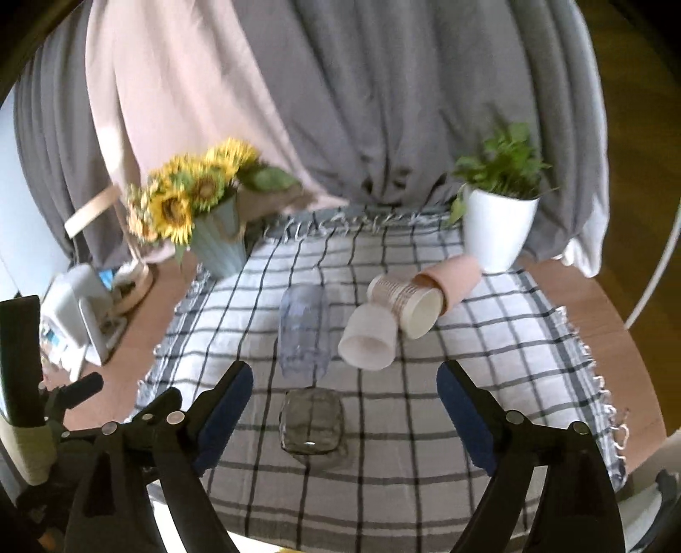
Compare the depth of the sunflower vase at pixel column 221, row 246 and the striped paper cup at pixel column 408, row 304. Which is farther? The sunflower vase.
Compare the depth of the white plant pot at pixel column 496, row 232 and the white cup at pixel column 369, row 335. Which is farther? The white plant pot.
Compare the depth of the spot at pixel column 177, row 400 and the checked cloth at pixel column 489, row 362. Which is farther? The checked cloth at pixel column 489, row 362.
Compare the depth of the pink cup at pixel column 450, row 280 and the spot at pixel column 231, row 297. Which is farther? The spot at pixel column 231, row 297.
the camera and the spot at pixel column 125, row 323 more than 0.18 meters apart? Yes.
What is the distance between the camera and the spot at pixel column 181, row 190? 319 millimeters.
